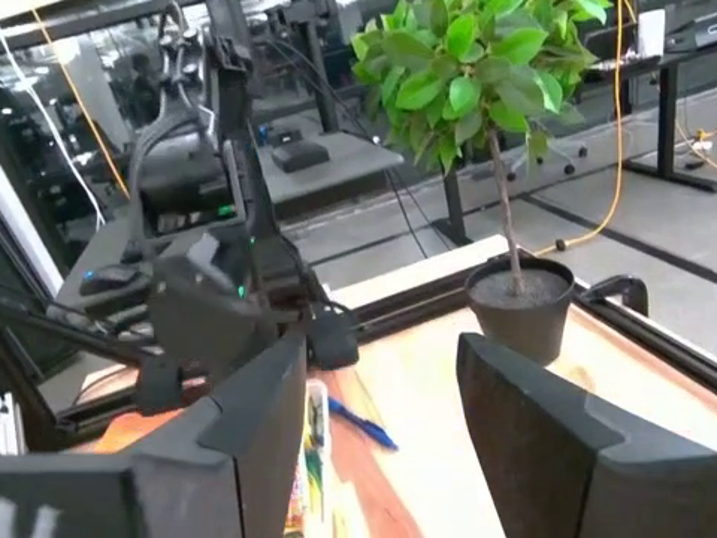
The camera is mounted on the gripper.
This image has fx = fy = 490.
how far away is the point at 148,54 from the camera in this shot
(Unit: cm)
about 339.0 cm
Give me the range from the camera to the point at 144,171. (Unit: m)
about 0.323 m
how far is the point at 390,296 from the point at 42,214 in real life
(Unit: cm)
about 344.4 cm
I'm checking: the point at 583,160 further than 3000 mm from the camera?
yes
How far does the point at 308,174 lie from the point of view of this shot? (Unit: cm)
about 111.5 cm
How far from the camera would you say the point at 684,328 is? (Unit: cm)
about 185.0 cm
